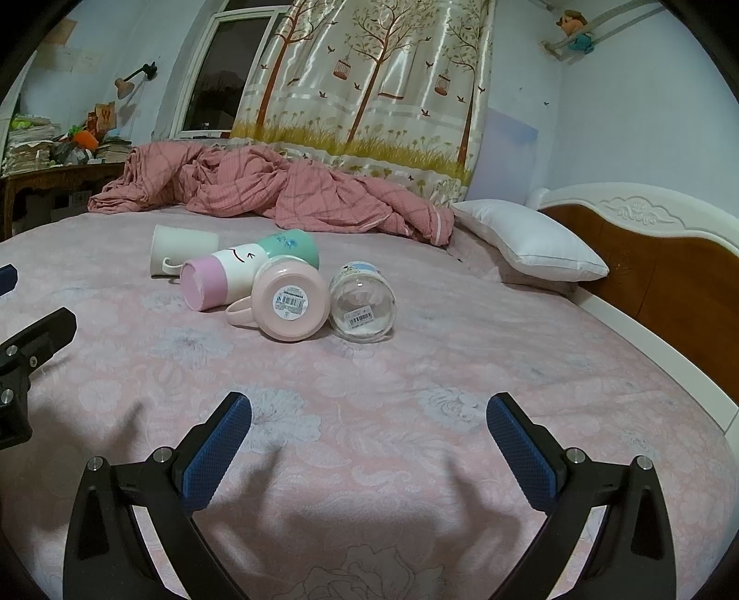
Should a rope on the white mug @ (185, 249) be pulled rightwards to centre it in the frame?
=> yes
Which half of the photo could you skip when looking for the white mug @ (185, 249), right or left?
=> right
